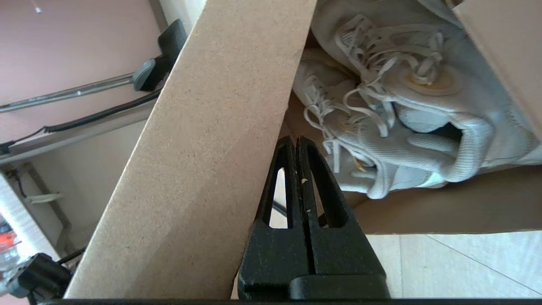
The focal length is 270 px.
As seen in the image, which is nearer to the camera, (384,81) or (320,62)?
(384,81)

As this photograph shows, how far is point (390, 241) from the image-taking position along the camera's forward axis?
46.7 centimetres

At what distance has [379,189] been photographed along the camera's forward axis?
26.7cm

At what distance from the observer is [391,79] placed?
21.9cm

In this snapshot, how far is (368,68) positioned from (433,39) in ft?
0.191

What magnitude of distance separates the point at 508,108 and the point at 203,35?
206 millimetres

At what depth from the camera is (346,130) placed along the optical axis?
26.9cm

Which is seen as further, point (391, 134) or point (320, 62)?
point (320, 62)

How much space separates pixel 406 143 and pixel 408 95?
0.046 m

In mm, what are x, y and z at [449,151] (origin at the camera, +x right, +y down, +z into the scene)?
(144, -2, 219)

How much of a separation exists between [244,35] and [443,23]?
0.662 ft

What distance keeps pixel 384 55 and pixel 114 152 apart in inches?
47.04

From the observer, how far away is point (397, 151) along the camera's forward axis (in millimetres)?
231

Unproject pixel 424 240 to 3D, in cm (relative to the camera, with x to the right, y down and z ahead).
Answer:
(22.5, 12.8, 39.9)

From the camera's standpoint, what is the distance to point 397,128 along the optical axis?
0.237m

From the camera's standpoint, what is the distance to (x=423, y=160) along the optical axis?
0.224 metres

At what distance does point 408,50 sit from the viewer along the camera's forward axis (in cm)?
23.1

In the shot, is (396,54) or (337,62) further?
(337,62)

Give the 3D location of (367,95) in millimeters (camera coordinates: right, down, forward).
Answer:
(86, -53, 248)

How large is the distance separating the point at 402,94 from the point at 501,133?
0.074 m

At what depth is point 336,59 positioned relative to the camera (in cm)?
33.6
